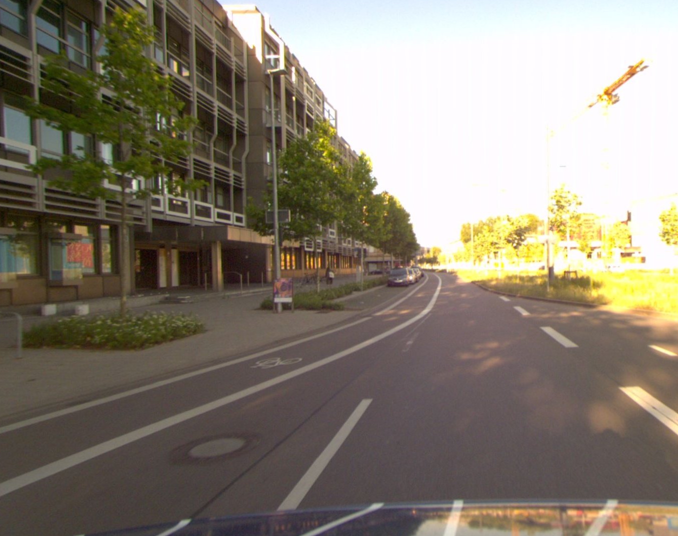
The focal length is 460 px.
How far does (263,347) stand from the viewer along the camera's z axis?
36.8ft

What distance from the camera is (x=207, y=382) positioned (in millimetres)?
8217

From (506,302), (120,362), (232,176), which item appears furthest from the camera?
(232,176)

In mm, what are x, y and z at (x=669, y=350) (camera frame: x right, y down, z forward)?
(6118, 1536, 7164)

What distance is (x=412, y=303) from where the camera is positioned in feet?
73.1

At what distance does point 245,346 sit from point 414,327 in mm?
4596

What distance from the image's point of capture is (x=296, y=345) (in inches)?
454

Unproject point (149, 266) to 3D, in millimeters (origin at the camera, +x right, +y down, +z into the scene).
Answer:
(-10036, -94, 29861)

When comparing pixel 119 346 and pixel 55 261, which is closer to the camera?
pixel 119 346

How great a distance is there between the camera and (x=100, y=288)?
70.3 feet

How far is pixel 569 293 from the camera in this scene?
1782cm

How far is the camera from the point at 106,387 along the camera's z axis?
836 cm

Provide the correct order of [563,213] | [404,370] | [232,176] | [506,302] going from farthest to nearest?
[232,176]
[563,213]
[506,302]
[404,370]

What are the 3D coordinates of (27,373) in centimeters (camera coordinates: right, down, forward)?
(-505, 182, 952)

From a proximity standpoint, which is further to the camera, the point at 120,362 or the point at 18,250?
the point at 18,250

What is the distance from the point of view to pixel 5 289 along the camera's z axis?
56.9 ft

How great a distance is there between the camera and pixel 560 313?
13932 millimetres

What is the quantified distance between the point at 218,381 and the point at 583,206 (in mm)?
20780

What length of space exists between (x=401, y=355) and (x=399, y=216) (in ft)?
120

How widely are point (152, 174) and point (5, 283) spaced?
8368mm

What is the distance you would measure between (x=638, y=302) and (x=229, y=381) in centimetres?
1237

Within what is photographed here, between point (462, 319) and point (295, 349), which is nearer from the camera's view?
point (295, 349)

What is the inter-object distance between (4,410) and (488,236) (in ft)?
166
